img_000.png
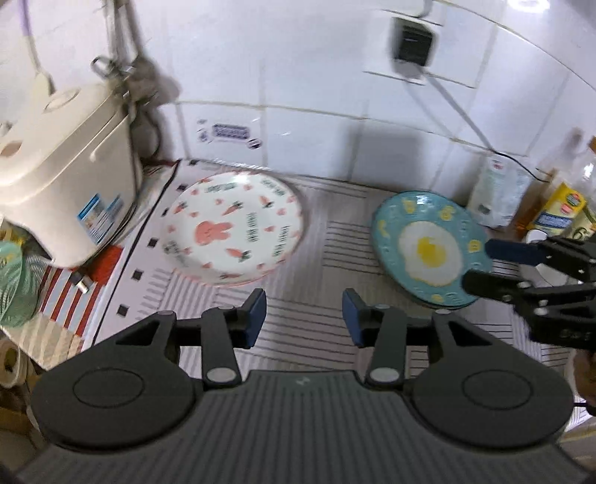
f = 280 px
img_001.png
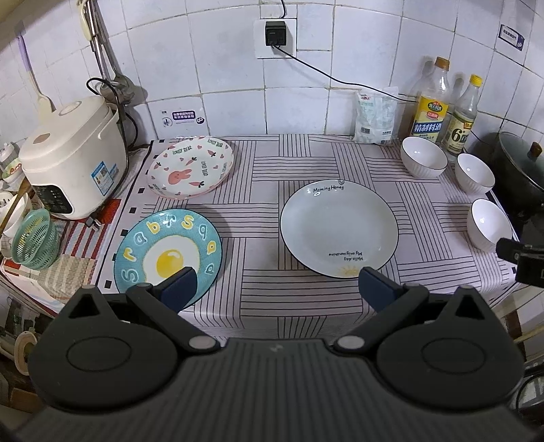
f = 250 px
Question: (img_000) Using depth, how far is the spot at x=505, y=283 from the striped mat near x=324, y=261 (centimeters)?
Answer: 27.4 centimeters.

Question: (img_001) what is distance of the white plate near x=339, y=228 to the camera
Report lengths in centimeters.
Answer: 47.1 centimeters.

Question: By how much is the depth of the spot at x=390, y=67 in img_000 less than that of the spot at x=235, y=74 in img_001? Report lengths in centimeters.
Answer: 20.4 centimeters.

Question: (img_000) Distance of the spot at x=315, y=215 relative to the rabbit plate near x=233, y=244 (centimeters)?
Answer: 14.4 centimeters.

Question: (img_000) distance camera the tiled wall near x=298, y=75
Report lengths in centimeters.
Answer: 35.7 centimeters.

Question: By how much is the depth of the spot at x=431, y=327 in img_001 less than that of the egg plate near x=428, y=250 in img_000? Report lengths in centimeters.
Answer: 36.5 centimeters.

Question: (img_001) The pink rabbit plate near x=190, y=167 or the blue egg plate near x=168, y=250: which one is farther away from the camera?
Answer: The pink rabbit plate.

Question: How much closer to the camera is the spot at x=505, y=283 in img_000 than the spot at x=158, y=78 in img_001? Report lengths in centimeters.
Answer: 31.8 centimeters.

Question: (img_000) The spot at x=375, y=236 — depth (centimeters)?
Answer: 40.8 centimeters.

